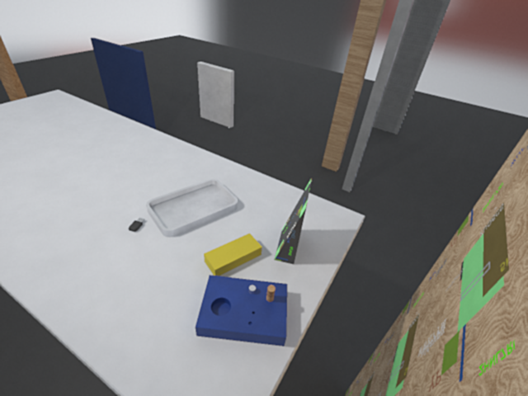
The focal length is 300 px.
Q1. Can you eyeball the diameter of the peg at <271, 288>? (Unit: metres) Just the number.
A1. 0.012

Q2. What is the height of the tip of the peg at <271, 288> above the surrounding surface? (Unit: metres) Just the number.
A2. 0.028

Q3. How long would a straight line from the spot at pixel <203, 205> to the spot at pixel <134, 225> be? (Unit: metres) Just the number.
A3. 0.148

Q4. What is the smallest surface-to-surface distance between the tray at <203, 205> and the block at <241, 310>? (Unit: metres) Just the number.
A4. 0.138

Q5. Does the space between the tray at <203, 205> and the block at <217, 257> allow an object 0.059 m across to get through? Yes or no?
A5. yes

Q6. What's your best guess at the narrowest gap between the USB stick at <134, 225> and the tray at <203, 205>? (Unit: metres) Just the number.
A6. 0.014

